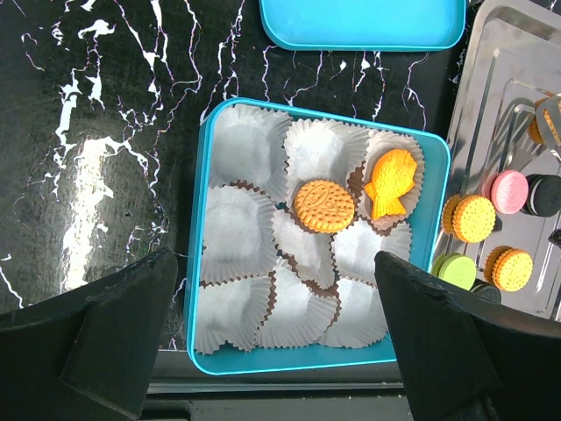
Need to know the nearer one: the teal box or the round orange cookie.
the teal box

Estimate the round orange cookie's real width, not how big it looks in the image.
1.9 in

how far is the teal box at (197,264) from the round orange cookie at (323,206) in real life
4.2 in

